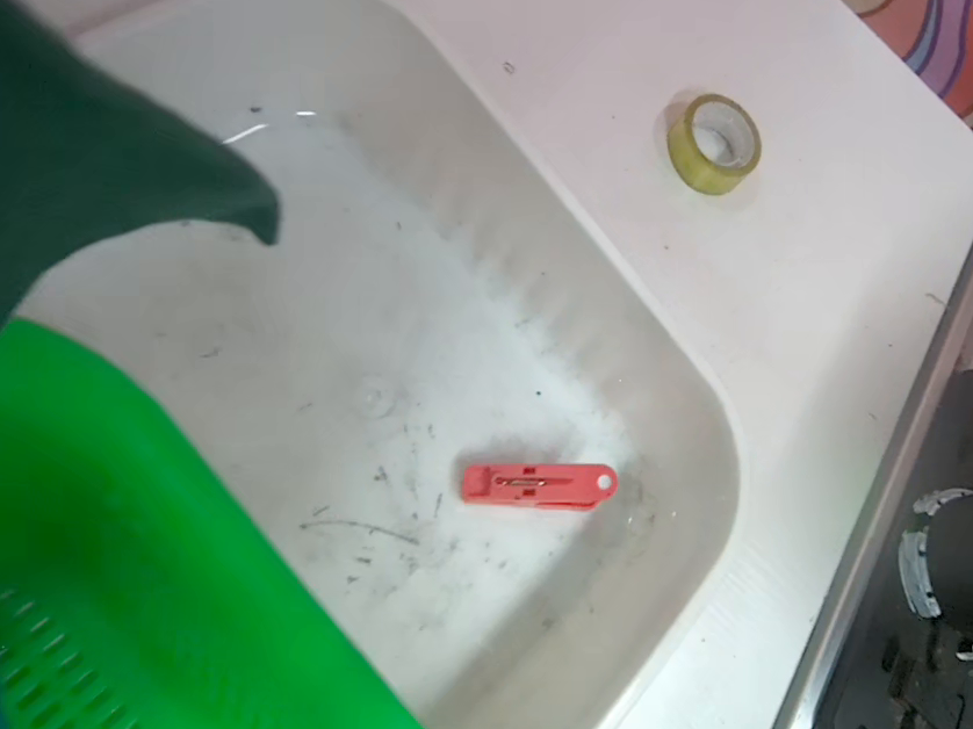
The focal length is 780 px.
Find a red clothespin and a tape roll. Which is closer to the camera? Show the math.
Red clothespin: pixel (541, 482), depth: about 28.8 cm
Tape roll: pixel (714, 141), depth: about 39.5 cm
Comparison: 28.8 < 39.5
Answer: red clothespin
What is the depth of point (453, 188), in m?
0.307
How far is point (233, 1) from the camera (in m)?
0.254
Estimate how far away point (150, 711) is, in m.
0.231
